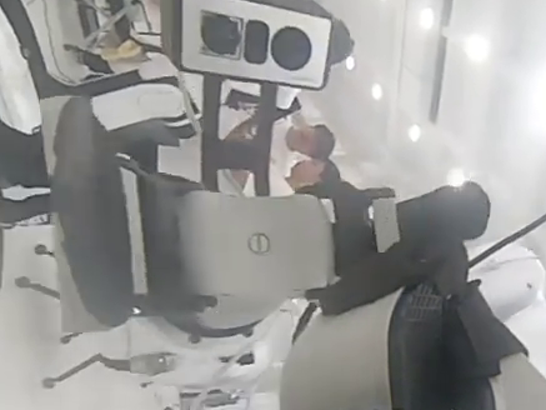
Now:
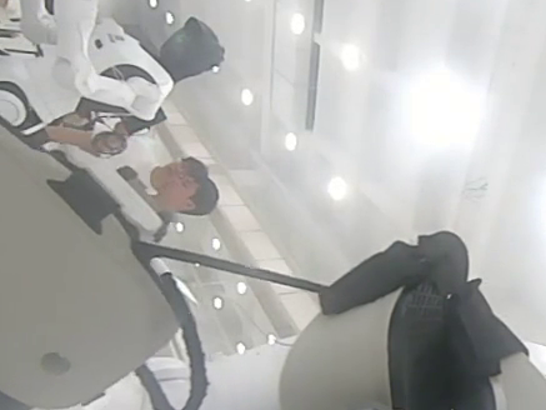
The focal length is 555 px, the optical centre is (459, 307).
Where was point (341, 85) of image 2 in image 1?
[466, 77]
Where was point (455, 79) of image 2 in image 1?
out of view
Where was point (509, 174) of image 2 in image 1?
out of view
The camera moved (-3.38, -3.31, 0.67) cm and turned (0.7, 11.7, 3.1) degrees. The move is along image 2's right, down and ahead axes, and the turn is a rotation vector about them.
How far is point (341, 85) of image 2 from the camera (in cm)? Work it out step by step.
In image 1: (466, 77)
Lens distortion: small
With the camera's turn undone = (466, 77) rotated by (-0.7, -11.7, -3.1) degrees = (339, 83)
Parallax in x = 339 - 341 = -2 px, too small to triangulate
Depth ≈ 568.7 cm
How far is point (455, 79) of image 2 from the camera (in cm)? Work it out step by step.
In image 1: out of view, so can't triangulate
Depth ≈ 477.9 cm
